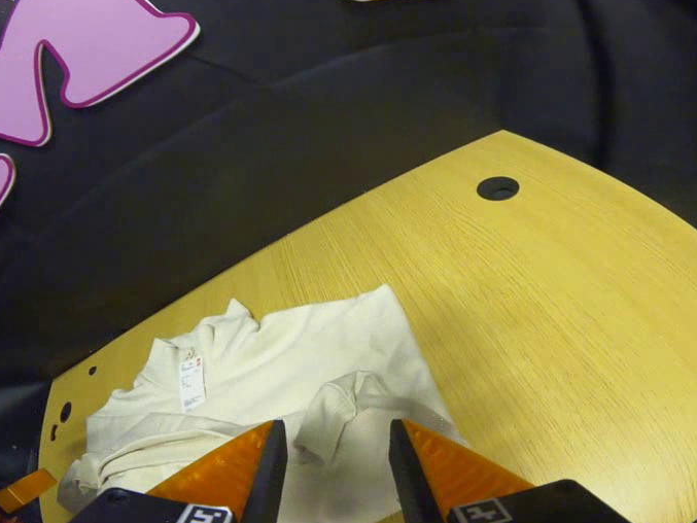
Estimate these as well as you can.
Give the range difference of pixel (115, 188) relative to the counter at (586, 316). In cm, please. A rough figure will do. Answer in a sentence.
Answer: Relative to the camera, pixel (115, 188) is deeper than the counter at (586, 316) by 7 centimeters.
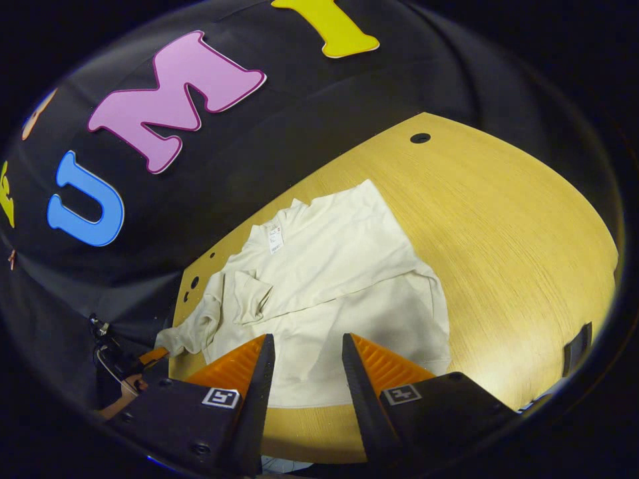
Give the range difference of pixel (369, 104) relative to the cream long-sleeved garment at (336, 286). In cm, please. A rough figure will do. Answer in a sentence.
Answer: Relative to the camera, pixel (369, 104) is deeper than the cream long-sleeved garment at (336, 286) by 14 centimeters.
